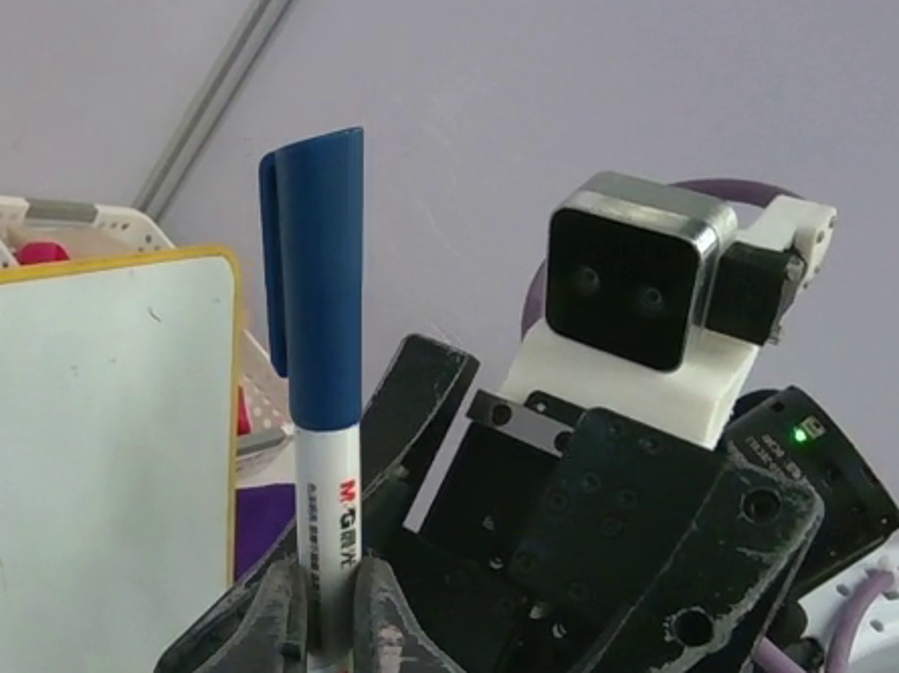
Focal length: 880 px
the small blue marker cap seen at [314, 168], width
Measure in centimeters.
Approximately 1.4 cm
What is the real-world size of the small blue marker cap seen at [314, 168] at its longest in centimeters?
Approximately 4.0 cm
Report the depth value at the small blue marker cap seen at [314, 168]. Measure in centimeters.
Approximately 11.4 cm
